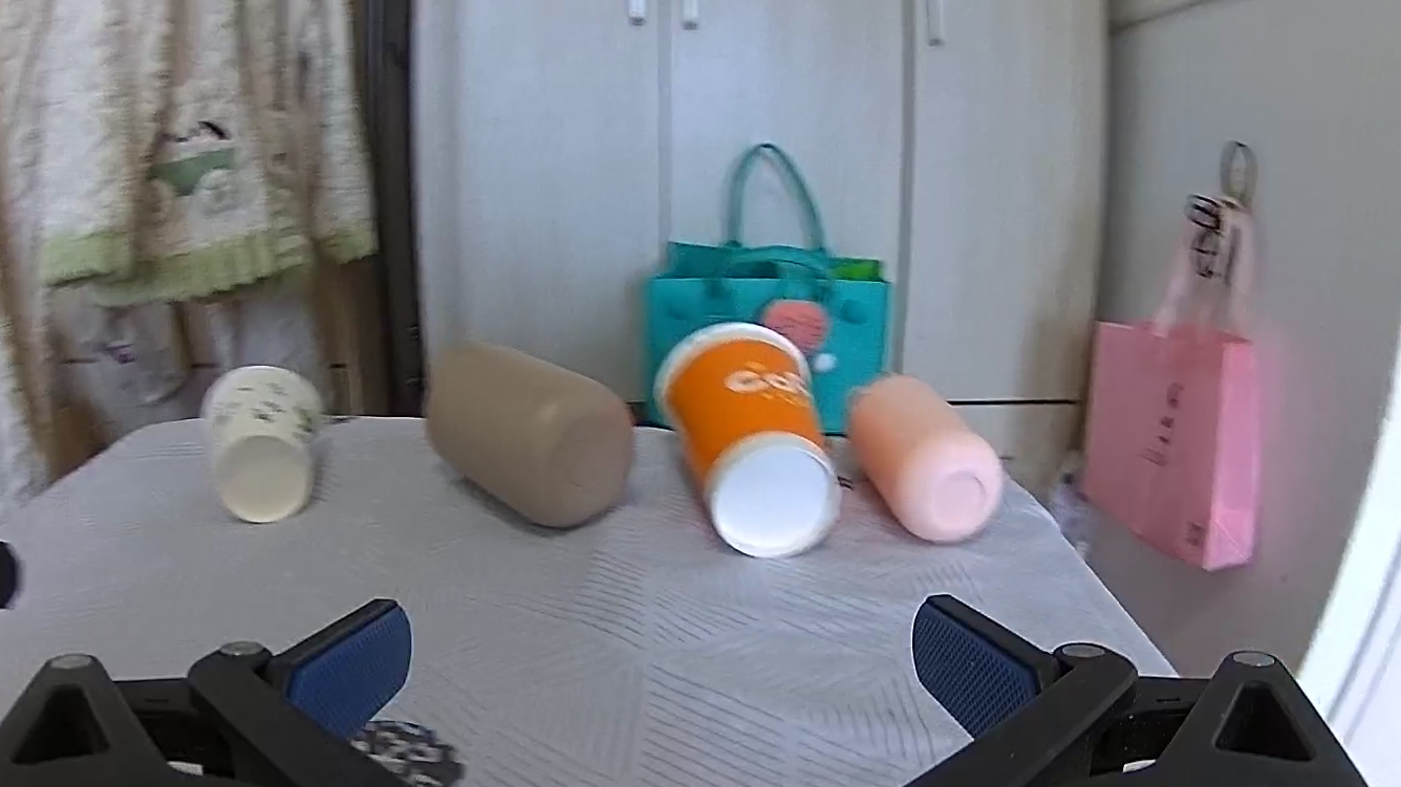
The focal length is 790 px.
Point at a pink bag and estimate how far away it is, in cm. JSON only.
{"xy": [1172, 453], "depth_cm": 78.8}
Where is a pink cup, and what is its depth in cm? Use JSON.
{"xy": [929, 469], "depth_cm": 35.2}
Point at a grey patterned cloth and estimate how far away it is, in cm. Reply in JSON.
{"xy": [649, 620], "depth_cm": 30.5}
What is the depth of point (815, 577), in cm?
33.8
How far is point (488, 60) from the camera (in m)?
0.963
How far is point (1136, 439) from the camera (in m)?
0.872
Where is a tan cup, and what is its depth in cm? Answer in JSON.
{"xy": [535, 447], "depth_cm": 35.2}
